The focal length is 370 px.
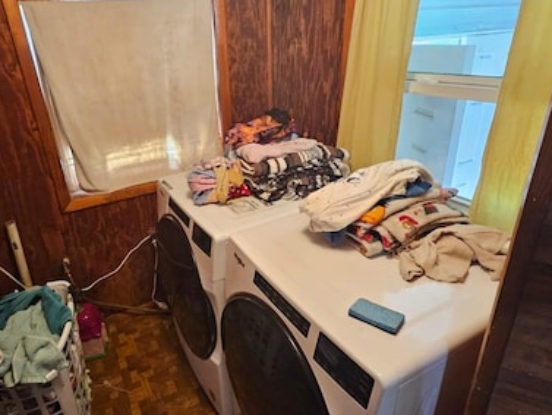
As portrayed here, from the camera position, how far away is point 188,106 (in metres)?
1.99

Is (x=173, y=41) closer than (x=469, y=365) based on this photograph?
No

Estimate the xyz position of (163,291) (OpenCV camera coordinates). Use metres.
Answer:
(-0.71, 0.52, 2.23)

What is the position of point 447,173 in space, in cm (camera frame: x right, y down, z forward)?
(74, -15, 173)

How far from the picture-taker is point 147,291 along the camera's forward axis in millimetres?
2252

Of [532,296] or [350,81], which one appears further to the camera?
[350,81]

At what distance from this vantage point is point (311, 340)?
88 centimetres

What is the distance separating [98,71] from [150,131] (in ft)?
1.26

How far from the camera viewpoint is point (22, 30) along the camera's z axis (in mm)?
1490

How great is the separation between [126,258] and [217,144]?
2.85ft

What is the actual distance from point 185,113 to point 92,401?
1.52 metres

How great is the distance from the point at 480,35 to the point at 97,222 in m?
1.96

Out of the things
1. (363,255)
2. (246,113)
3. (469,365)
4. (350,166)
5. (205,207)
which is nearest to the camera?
(469,365)

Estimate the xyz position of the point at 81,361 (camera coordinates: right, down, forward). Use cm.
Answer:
(-85, 67, 153)

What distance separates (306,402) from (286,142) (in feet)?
3.65

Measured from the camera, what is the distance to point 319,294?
958mm

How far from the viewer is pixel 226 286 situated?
4.08ft

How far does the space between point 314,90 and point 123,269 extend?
1488 millimetres

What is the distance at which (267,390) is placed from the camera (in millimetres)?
1069

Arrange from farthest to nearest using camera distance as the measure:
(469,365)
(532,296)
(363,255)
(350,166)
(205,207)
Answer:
1. (350,166)
2. (205,207)
3. (363,255)
4. (469,365)
5. (532,296)

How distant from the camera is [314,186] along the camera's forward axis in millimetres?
1568

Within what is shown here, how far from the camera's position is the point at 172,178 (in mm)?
1756

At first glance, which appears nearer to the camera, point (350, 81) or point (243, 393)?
point (243, 393)
